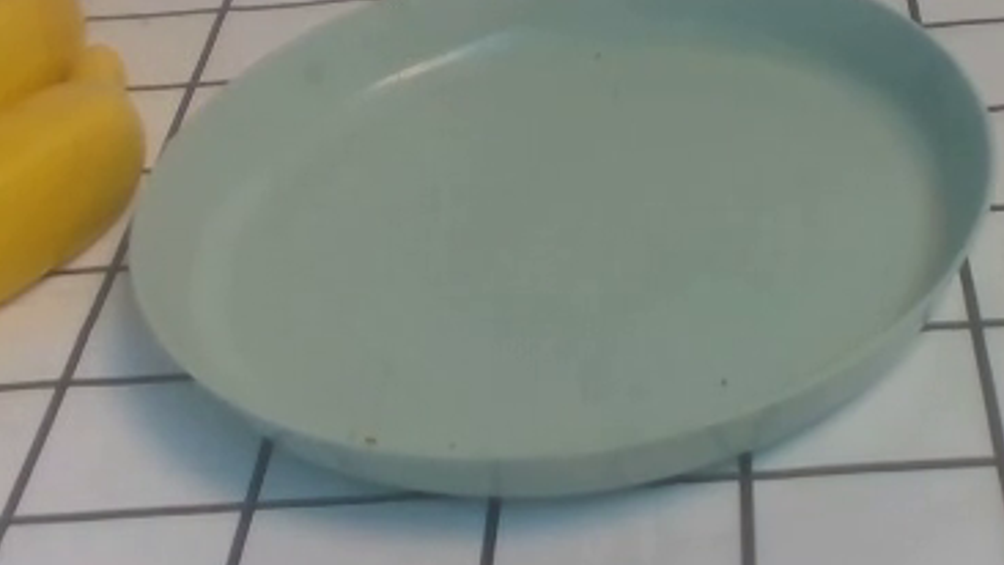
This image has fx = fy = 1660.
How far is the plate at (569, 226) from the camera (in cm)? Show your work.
Real size ≈ 18.8 cm
Edge pixels: (134, 292), (988, 161)
Size in pixels = √((988 - 134)² + (292 - 161)²) = 864 px
Distance from the camera = focal length × real size / size in pixels = 1660 × 18.8 / 864 = 36.1 cm
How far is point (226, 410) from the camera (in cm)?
35.1
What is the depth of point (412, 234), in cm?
38.7
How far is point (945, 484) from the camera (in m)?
0.315
